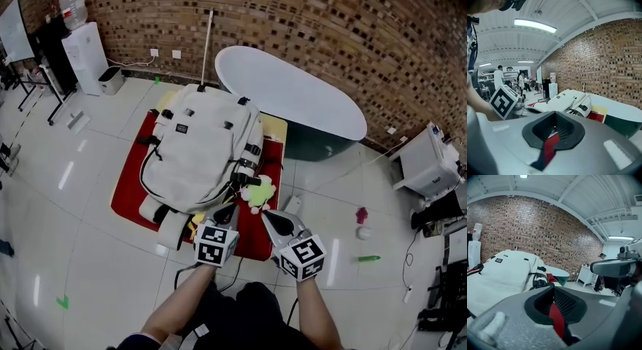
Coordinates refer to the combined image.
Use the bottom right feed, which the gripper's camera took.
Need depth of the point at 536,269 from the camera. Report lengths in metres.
Roughly 0.276 metres
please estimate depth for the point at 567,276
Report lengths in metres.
Roughly 1.170 metres
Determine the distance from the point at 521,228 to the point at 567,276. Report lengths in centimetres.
Roughly 163.1 centimetres
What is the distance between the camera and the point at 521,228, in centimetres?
Roughly 99.5 centimetres
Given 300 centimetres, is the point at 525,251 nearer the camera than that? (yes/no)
Yes
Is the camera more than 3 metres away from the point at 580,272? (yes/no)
No
